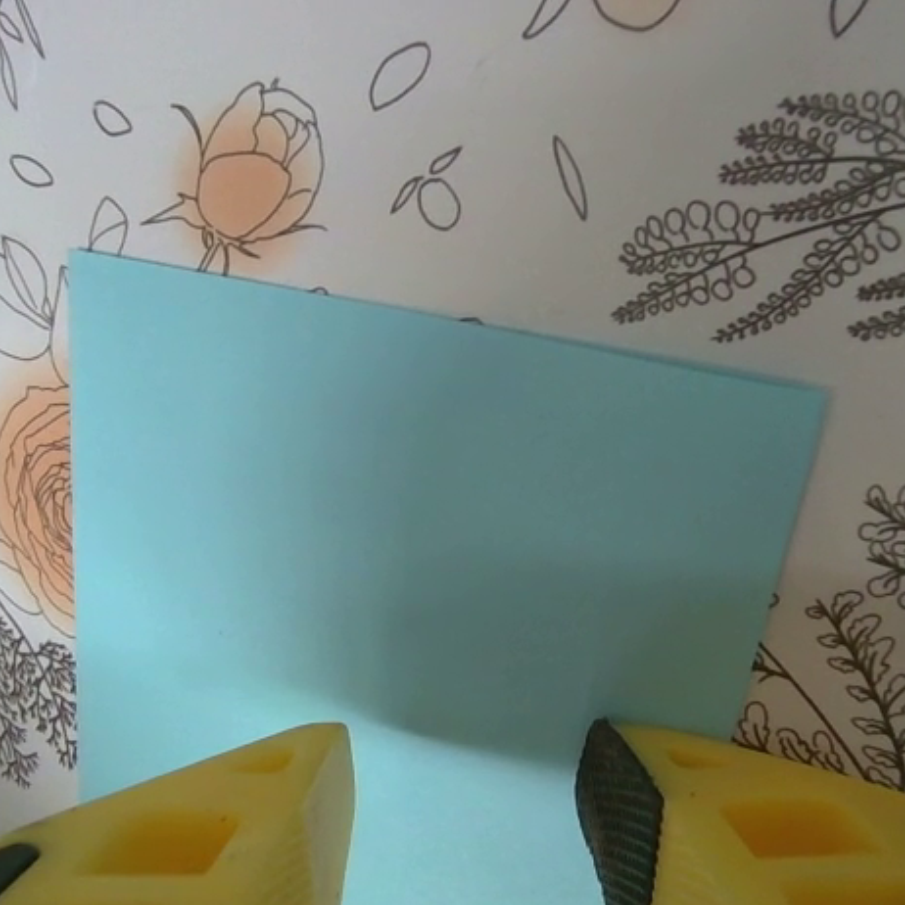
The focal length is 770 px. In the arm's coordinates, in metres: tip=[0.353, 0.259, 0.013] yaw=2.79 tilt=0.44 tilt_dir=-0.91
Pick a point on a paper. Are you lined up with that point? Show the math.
Paper: at (428, 502)
Where the gripper would land: (492, 740)
Gap right in the picture ≈ -0.008 m
Gap up in the picture ≈ 0.030 m
Picture right, in the arm's axes = (cos(yaw), sin(yaw)) = (cos(2.79), sin(2.79)) = (-0.939, 0.344)
Picture up, in the arm's axes = (-sin(yaw), cos(yaw)) = (-0.344, -0.939)
Move = gap right · picture right + gap up · picture up = -0.008 · (-0.939, 0.344) + 0.030 · (-0.344, -0.939) = (-0.003, -0.031) m
Target = tip + move = (0.353, 0.259) + (-0.003, -0.031) = (0.350, 0.228) m
Length of the move = √((-0.003)² + (-0.031)²) = 0.031 m
Lined up (within 0.02 m)? 0.031 ≥ 0.02, so no
